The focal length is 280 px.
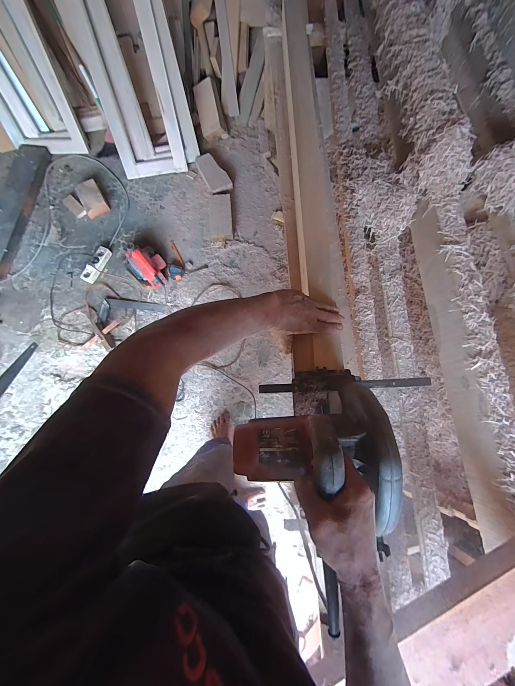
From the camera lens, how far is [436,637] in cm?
46.1

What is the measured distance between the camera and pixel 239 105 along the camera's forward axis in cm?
162.2

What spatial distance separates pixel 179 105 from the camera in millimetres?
1428

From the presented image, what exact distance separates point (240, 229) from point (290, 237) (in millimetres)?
876

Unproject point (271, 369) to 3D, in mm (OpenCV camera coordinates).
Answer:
(68, 127, 1323)

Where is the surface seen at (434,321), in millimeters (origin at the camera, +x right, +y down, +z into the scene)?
(493, -60, 767)

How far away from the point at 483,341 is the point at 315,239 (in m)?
0.45

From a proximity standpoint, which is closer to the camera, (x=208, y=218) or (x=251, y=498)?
(x=251, y=498)

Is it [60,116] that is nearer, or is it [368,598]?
[368,598]

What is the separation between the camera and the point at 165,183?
5.221 ft

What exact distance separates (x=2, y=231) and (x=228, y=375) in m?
1.42

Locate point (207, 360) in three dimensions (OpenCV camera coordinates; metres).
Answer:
(-0.245, 0.088, 1.351)

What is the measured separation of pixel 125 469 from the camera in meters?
0.23

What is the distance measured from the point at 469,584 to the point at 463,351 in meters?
0.46

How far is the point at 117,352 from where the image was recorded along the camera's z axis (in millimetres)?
271

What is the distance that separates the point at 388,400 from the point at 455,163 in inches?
24.27

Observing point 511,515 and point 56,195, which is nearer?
point 511,515

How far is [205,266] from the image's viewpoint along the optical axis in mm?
1467

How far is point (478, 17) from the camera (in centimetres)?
89.5

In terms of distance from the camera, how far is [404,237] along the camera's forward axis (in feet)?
3.69

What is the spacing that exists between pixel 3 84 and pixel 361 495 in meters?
2.42

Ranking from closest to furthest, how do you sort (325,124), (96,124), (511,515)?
(511,515) → (325,124) → (96,124)

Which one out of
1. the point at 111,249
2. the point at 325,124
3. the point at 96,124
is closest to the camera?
the point at 325,124
